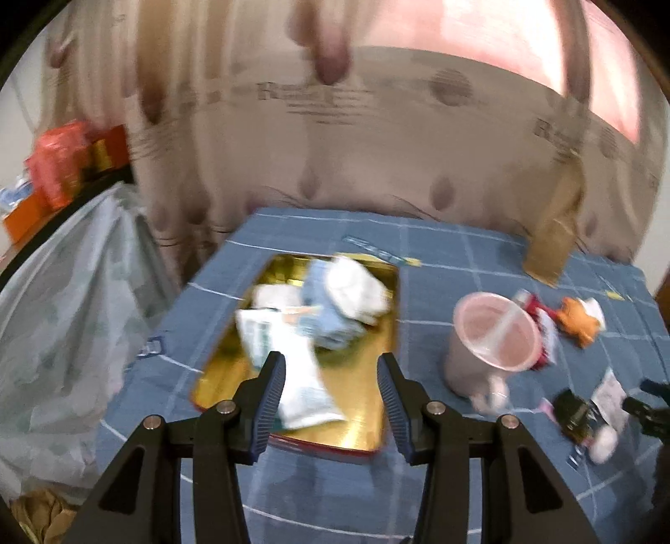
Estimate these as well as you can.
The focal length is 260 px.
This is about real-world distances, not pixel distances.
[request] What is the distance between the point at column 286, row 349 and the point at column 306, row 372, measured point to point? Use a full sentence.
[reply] The distance separating the point at column 286, row 349 and the point at column 306, row 372 is roughly 1.2 inches.
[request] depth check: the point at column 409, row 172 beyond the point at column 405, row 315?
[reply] yep
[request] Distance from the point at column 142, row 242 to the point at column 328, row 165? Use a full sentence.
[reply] The point at column 328, row 165 and the point at column 142, row 242 sit about 21.6 inches from each other.
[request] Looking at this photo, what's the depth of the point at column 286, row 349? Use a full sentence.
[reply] The z-distance from the camera to the point at column 286, row 349 is 9.3 inches.
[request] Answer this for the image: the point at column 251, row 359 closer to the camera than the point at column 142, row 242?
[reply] yep
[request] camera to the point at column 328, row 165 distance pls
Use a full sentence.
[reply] The point at column 328, row 165 has a depth from the camera of 19.0 inches.
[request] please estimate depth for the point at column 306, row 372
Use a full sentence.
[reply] The estimated depth of the point at column 306, row 372 from the camera is 8.8 inches.
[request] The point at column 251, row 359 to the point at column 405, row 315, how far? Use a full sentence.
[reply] The point at column 251, row 359 and the point at column 405, row 315 sit about 7.8 inches from each other.
